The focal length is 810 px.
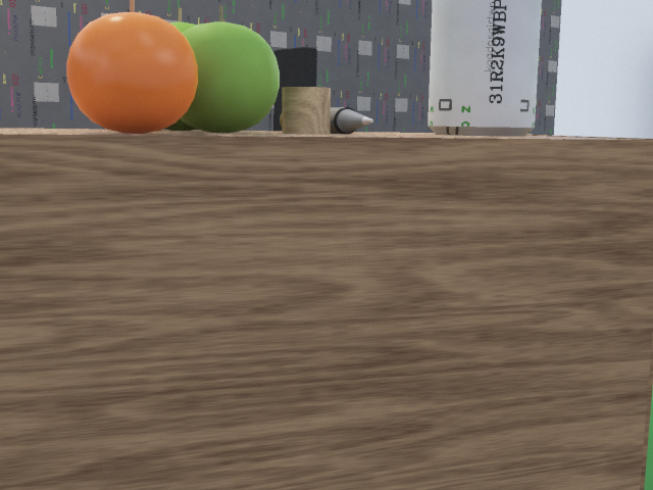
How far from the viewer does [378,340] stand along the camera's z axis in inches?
17.49

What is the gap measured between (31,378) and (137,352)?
0.169ft

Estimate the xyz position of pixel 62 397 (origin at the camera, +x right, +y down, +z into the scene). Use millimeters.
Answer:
(-130, 75, 393)

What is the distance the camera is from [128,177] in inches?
15.27

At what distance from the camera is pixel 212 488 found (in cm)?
42.6

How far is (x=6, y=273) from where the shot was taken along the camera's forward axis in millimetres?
376

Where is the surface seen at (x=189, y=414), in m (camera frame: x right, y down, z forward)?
(-0.071, 0.088, 0.416)

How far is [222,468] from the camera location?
0.43 m

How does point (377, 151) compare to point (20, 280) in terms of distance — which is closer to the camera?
point (20, 280)

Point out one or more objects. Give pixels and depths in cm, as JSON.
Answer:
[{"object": "cylinder", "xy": [306, 110], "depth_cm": 50.0}]

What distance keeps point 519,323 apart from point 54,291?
26.0 centimetres

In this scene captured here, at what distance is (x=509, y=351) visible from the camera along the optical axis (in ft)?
1.55

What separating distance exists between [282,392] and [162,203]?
12.0cm

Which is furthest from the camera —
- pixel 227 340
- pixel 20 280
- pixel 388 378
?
pixel 388 378

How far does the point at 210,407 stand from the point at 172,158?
0.428ft

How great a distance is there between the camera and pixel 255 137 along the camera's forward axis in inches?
15.95

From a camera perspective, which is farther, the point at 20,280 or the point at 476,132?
the point at 476,132

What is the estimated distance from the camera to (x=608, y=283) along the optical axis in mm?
489
